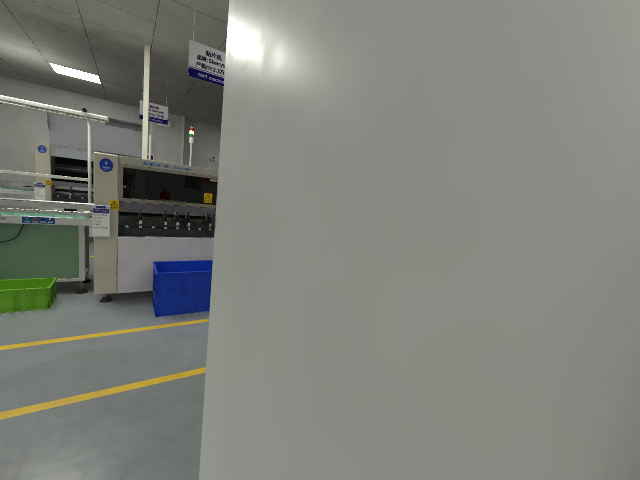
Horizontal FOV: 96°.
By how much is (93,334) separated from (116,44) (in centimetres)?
375.9

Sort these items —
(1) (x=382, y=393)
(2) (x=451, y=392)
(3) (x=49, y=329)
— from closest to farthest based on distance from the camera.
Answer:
1. (2) (x=451, y=392)
2. (1) (x=382, y=393)
3. (3) (x=49, y=329)

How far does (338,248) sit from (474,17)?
95 millimetres

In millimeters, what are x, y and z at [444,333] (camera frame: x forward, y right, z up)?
(91, 40, -30)

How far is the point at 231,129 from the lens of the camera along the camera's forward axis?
28.7 cm

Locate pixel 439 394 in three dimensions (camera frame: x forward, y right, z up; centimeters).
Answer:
(9.2, 3.9, -5.0)

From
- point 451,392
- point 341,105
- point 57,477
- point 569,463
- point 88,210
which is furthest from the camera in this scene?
point 88,210

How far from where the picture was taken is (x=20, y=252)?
8.647 feet

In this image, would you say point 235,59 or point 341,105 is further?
point 235,59

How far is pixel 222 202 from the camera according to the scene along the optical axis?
0.311 m

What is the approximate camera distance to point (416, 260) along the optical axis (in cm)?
10.0

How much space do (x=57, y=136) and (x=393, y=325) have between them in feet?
20.210

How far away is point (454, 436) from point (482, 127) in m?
0.093

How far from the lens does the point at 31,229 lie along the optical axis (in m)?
2.646

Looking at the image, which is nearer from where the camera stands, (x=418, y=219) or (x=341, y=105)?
(x=418, y=219)

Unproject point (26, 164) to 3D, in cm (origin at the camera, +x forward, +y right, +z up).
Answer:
(635.3, -650.8, 167.4)

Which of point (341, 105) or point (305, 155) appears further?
point (305, 155)

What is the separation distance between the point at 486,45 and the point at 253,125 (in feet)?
0.620

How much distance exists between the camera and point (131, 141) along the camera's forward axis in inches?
193.45

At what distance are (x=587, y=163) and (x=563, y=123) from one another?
0.44 inches

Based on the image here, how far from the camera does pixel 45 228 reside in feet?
8.848

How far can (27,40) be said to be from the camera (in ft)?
13.068

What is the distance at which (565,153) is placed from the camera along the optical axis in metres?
0.066
